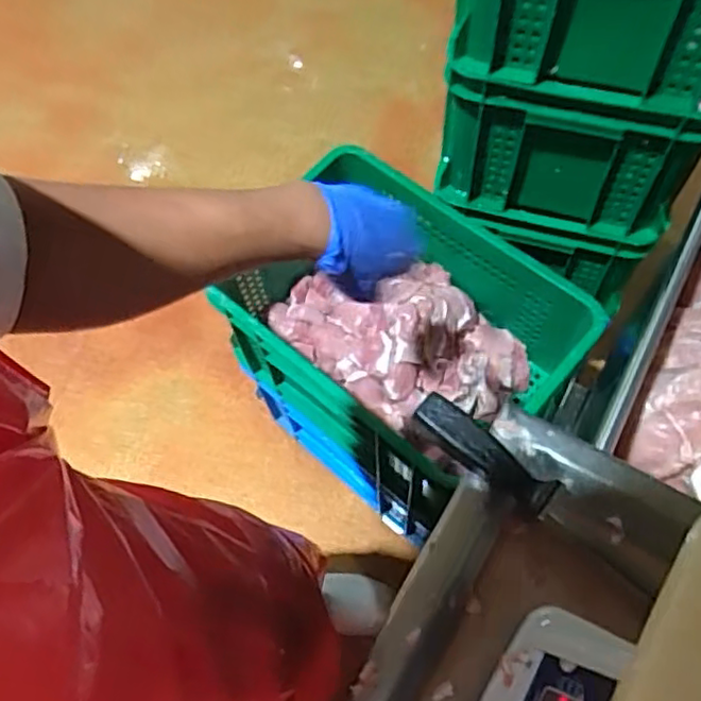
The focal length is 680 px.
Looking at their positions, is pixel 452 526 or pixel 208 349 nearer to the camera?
pixel 452 526

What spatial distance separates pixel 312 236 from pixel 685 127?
2.068ft

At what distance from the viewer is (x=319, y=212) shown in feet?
1.439

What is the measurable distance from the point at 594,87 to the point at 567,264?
36.3 centimetres

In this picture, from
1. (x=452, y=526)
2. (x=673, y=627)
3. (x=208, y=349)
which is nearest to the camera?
(x=673, y=627)

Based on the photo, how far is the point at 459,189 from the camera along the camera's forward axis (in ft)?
3.697

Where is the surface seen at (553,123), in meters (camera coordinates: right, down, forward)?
(0.268, -0.299, 0.897)

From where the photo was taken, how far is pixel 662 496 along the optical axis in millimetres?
523

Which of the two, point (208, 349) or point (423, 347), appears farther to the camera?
point (208, 349)

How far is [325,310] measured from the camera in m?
1.262

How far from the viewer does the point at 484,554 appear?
52.0 cm

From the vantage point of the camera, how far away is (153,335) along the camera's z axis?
62.18 inches

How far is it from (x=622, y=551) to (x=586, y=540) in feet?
0.091

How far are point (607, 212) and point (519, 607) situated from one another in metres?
0.738

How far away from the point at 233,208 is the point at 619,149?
67.4 cm

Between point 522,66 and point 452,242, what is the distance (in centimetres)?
33.2

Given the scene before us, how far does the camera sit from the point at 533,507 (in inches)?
19.61

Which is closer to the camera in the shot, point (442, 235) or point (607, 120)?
point (607, 120)

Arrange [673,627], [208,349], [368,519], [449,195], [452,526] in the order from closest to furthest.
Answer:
[673,627], [452,526], [449,195], [368,519], [208,349]

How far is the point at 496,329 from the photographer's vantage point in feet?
4.009

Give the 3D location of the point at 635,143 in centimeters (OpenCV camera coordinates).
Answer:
(37.5, -27.2, 89.6)

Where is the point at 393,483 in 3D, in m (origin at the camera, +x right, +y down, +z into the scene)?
(0.070, 0.216, 1.102)

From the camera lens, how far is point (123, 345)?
158.1 cm
